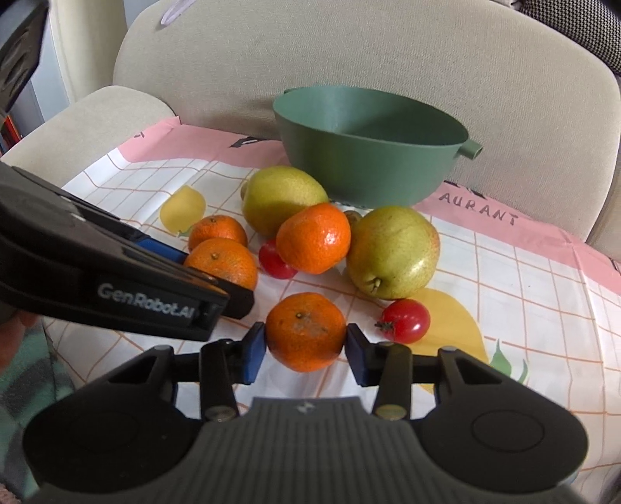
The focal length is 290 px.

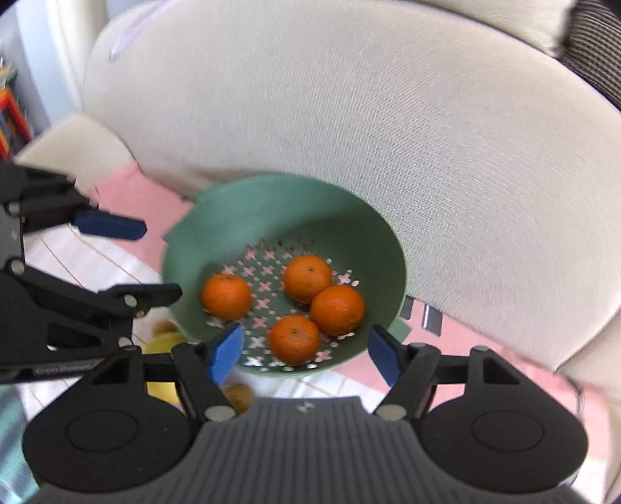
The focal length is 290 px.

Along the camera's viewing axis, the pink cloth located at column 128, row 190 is 389 mm out.
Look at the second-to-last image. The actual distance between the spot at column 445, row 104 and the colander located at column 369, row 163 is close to 197 mm.
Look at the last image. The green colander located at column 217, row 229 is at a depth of 276 mm.
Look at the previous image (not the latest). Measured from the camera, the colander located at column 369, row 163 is 203 mm away.
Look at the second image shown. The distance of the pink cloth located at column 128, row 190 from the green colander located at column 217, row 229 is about 238 mm.
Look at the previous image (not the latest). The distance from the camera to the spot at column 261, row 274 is 212 mm.
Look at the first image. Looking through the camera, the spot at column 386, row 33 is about 276 mm away.
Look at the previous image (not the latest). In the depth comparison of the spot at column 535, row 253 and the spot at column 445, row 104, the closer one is the spot at column 535, row 253.
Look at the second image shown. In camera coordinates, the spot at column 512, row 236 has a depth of 219 mm.
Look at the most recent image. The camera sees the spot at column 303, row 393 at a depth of 227 mm.
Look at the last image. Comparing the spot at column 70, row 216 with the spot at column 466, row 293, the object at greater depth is the spot at column 466, row 293.
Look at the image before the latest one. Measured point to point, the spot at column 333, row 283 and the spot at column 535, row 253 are 222 mm apart.
